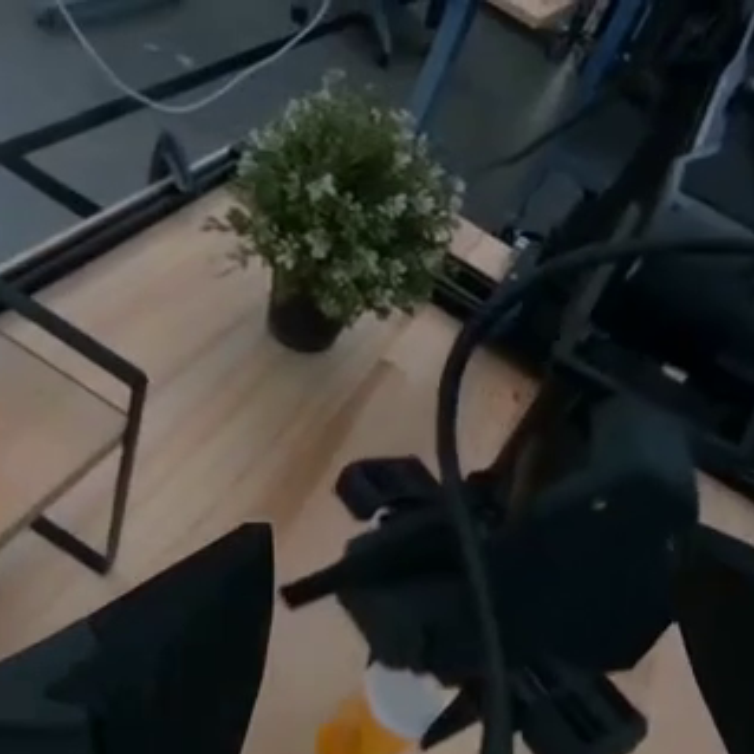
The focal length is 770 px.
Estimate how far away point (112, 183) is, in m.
2.113
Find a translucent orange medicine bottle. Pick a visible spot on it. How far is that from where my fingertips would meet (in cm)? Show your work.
Where the fingertips would meet: pixel (485, 565), depth ≈ 11.0 cm
Translucent orange medicine bottle: pixel (386, 717), depth ≈ 37.5 cm
Forward = object depth - fingertip depth = 37.5 - 11.0 = 26.5 cm
Right of the fingertips ≈ -2.4 cm
Down from the fingertips ≈ 12.1 cm
Total distance = √(forward² + right² + down²) = √(26.5² + (-2.4)² + 12.1²) = 29.2 cm
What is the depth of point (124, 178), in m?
2.139
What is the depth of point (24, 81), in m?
2.254
